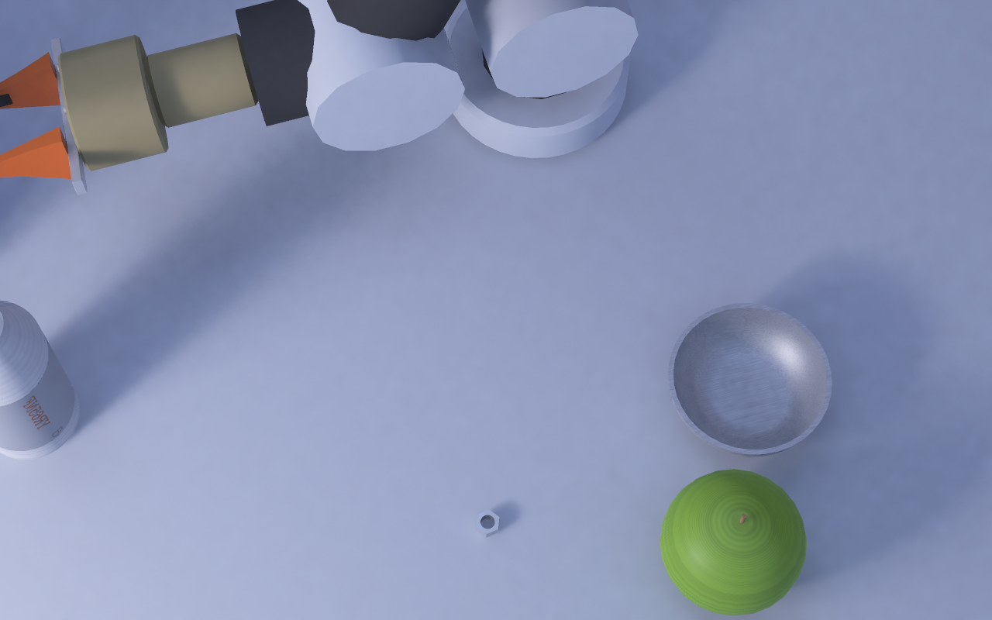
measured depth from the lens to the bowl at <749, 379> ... 42.4 inches
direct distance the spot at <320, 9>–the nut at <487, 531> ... 12.3 inches
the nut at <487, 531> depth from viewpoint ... 40.7 inches
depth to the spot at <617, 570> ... 40.6 inches
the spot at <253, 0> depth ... 46.9 inches
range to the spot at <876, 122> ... 45.5 inches
